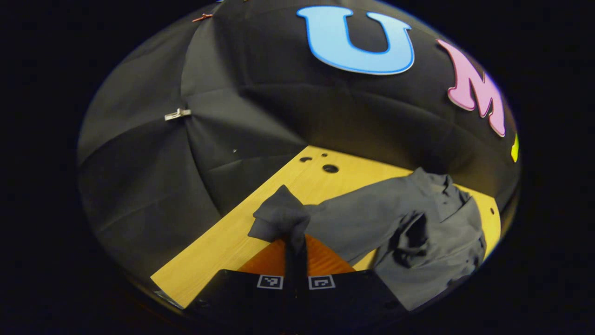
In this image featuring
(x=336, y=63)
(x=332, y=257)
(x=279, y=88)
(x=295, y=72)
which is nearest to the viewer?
(x=332, y=257)

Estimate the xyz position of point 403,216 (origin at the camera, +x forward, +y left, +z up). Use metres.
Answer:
(0.250, -0.232, -0.113)

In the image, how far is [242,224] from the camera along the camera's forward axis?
27.4 cm

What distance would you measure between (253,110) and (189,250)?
0.551m

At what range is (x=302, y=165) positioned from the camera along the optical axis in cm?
50.7

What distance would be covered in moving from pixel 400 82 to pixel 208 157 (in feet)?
2.360

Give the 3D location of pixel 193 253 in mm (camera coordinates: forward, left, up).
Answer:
(188, 198, -179)

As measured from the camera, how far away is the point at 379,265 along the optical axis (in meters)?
0.174

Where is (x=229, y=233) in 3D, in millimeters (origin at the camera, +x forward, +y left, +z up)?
(246, 132, -140)

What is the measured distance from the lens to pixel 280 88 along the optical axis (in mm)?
423

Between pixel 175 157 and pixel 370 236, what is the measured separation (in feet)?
2.212

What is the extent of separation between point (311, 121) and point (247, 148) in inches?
11.51

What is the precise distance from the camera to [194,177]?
0.509 metres

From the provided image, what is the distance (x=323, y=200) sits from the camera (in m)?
0.351

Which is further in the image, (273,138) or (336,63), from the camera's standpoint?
(273,138)

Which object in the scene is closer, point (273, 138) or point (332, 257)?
point (332, 257)

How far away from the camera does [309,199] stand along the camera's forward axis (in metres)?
0.358

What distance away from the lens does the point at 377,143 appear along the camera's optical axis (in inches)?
17.15

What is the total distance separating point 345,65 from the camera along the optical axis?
0.278m

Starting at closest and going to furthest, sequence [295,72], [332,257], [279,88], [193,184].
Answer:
[332,257], [295,72], [279,88], [193,184]

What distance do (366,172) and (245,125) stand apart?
490mm

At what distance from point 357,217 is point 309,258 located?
21.2cm

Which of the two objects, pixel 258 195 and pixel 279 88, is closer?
pixel 258 195
